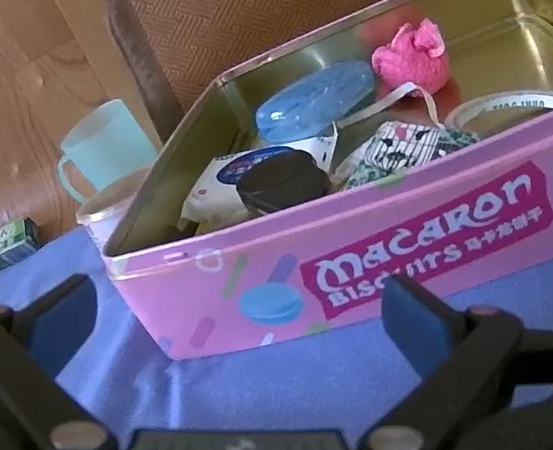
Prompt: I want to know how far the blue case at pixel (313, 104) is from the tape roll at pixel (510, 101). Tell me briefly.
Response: 142 mm

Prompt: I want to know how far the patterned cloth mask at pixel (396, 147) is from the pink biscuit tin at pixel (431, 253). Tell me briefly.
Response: 67 mm

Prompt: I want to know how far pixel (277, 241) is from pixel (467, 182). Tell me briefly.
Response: 80 mm

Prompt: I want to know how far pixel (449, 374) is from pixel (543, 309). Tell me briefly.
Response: 147 mm

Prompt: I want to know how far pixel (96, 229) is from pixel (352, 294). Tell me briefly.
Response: 226 mm

